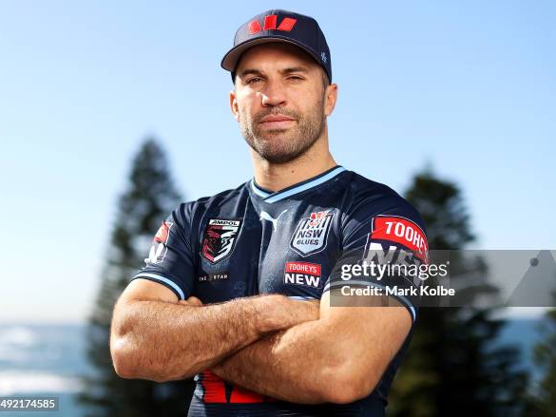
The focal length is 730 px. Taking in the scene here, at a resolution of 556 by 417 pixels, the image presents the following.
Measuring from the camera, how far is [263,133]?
3.82 meters

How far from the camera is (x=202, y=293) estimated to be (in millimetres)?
3763

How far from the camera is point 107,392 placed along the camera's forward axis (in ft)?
114

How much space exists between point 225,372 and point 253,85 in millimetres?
1517

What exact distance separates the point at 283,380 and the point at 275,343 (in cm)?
17

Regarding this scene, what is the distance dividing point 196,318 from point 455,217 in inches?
1344

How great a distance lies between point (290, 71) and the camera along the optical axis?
3885 mm

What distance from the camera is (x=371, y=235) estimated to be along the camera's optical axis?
3.48 m

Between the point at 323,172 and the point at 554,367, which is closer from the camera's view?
the point at 323,172

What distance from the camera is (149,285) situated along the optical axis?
12.5 ft

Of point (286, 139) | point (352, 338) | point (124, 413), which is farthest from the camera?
point (124, 413)

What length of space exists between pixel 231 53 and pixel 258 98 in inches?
13.6

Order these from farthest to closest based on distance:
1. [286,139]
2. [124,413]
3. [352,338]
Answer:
[124,413] → [286,139] → [352,338]

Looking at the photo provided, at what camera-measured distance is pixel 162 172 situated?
3556 centimetres

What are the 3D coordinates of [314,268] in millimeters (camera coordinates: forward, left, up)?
(3514, -174, -288)

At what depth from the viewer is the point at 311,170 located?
154 inches

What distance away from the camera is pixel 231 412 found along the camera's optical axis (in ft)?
11.1

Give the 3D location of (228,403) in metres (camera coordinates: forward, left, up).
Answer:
(3.41, 0.23, -0.91)

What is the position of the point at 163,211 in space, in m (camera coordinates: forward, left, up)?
(35.12, 5.48, -0.14)

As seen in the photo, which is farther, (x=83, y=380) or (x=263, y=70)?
(x=83, y=380)

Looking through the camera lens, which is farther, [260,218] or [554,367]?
[554,367]

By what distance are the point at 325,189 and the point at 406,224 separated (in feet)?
1.64

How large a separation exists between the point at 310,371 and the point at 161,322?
2.57ft
